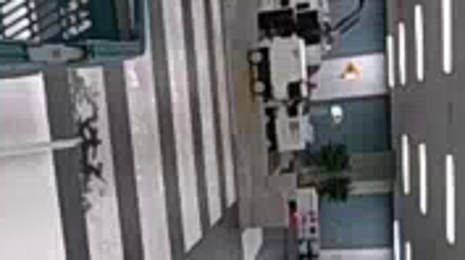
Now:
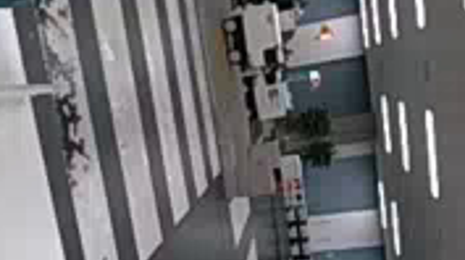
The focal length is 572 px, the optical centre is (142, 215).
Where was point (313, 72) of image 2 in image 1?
[336, 108]
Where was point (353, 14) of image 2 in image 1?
[380, 53]
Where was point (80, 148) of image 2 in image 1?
[97, 172]
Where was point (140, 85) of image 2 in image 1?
[162, 112]
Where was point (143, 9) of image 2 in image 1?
[171, 37]
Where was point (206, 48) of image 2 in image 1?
[230, 77]
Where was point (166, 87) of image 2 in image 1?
[188, 115]
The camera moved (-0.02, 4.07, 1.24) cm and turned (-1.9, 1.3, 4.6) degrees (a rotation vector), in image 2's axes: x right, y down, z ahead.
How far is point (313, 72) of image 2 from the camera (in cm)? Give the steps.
In image 1: (336, 108)
Lens distortion: small
Without the rotation = (336, 108) rotated by (1.9, -1.3, -4.6) degrees = (313, 74)
Disparity in y = 74 - 72 = 2 px, too small to triangulate
Estimated depth ~ 1239.0 cm
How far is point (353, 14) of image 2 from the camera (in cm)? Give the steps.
In image 1: (380, 53)
Lens distortion: small
Without the rotation = (380, 53) rotated by (1.9, -1.3, -4.6) degrees = (353, 16)
Disparity in y = 16 - 14 = 2 px, too small to triangulate
Estimated depth ~ 1208.7 cm
